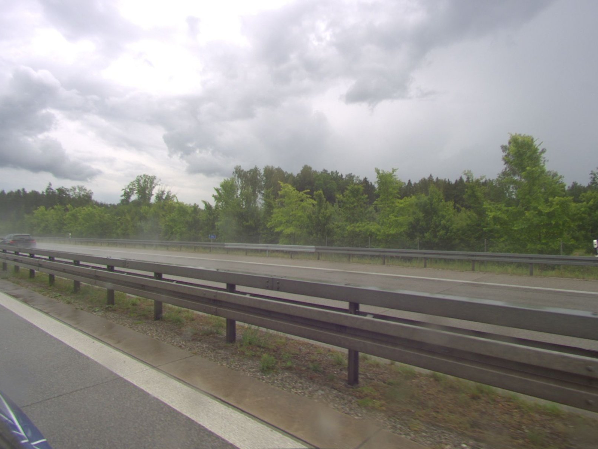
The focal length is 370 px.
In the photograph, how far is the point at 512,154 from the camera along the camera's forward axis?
1697 centimetres

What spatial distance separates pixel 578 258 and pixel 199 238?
93.4 feet

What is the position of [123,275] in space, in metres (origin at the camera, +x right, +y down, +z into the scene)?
(-6.83, 1.92, 14.62)

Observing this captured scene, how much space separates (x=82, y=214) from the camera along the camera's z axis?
55.9 m

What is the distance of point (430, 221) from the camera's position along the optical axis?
1958 centimetres

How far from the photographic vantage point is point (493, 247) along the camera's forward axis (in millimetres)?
17618

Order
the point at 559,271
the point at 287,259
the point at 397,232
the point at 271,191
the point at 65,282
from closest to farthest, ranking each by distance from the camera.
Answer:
1. the point at 65,282
2. the point at 559,271
3. the point at 397,232
4. the point at 287,259
5. the point at 271,191

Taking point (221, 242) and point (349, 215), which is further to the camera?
point (221, 242)

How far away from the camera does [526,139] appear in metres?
15.8

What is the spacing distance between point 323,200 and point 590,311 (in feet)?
72.3

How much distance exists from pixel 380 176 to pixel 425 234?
414cm

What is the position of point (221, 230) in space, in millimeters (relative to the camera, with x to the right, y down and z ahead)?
(-6464, 469, 31046)

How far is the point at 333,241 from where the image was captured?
23921mm

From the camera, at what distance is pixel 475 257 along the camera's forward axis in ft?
47.7

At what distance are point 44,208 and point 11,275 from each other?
62.9 metres

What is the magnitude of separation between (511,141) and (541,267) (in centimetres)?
560

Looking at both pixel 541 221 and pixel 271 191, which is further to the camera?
pixel 271 191

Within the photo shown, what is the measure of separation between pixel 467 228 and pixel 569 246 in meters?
4.15

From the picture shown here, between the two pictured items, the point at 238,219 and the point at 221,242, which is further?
the point at 221,242

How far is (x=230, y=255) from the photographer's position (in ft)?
82.1

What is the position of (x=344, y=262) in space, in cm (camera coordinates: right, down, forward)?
(232, 185, 1879)

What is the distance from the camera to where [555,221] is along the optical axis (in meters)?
14.9

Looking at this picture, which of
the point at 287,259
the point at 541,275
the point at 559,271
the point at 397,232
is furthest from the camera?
the point at 287,259
